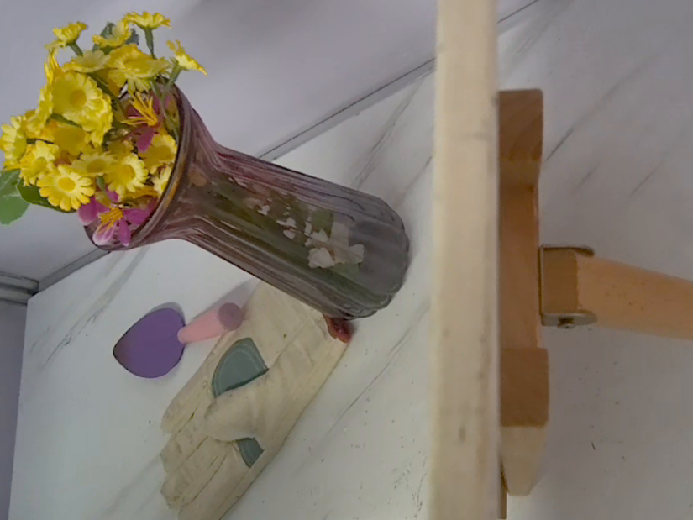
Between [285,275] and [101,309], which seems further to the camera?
[101,309]

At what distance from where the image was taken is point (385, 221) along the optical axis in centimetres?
45.9

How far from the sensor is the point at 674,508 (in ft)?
0.980

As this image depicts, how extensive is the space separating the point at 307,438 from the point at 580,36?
38.5 centimetres

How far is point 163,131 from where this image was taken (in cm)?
33.3

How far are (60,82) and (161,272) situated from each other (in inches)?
16.48

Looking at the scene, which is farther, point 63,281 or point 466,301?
point 63,281

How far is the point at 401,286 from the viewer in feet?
1.566

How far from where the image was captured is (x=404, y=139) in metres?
0.516

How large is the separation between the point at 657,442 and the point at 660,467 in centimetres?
1.4

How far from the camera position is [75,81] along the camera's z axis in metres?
0.314

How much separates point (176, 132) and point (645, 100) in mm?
305

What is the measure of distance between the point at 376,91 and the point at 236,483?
1.207 ft

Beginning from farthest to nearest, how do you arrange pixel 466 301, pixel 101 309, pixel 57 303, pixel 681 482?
pixel 57 303, pixel 101 309, pixel 681 482, pixel 466 301

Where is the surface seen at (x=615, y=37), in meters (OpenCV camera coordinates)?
(0.203, -0.155, 0.403)

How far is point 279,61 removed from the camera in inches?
21.50

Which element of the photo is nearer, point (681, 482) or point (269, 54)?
point (681, 482)

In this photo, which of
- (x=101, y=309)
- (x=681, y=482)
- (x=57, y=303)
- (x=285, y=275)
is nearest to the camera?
(x=681, y=482)

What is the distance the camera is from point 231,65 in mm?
553

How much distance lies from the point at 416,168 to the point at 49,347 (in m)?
0.596

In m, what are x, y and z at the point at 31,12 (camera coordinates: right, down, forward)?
(-0.233, -0.175, 0.506)

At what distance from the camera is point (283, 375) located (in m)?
0.524

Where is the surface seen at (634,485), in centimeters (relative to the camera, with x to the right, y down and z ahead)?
(18.0, 13.1, 31.7)
